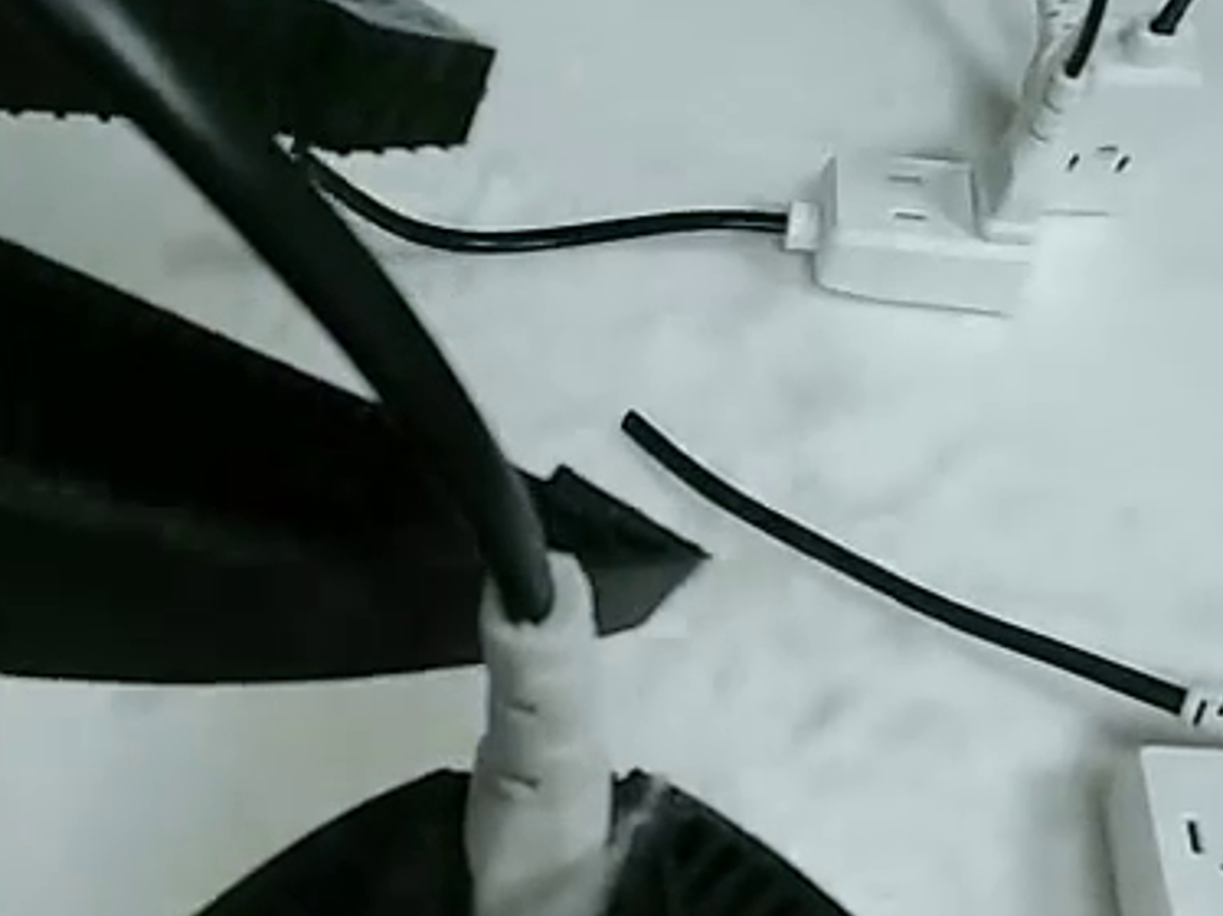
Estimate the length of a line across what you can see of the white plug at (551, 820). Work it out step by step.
Real size ≈ 1.2 cm
Edges: (468, 811), (611, 827)
Apparent size = √((611 − 468)² + (827 − 811)²) = 144 px
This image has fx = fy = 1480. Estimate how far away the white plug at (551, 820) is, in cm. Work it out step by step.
Depth = focal length × real size / apparent size = 1480 × 1.2 / 144 = 12.3 cm
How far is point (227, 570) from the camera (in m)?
0.106
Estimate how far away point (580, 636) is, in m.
0.113
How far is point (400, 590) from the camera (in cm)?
11.2
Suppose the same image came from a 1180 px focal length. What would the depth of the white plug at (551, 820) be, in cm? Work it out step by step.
Depth = focal length × real size / apparent size = 1180 × 1.2 / 144 = 9.8 cm
